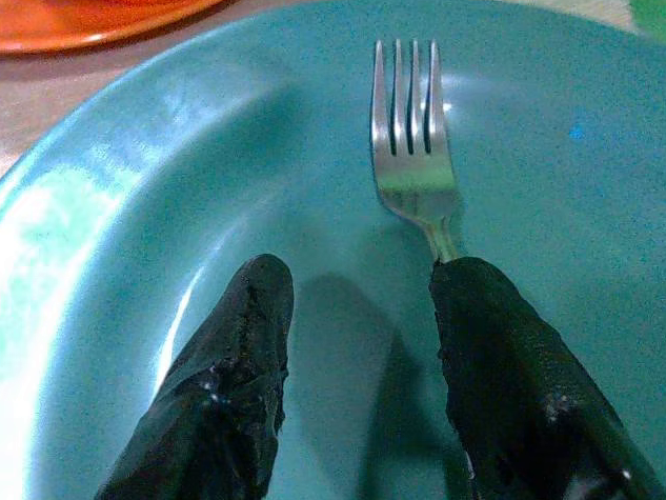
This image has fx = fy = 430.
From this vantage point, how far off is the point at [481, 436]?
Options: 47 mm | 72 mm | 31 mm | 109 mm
72 mm
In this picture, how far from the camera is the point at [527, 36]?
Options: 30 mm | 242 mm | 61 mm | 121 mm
121 mm
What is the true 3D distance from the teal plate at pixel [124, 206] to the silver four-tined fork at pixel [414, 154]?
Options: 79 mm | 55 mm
79 mm
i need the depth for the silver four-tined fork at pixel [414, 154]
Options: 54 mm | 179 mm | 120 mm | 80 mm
120 mm
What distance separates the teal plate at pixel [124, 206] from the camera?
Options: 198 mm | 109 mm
109 mm
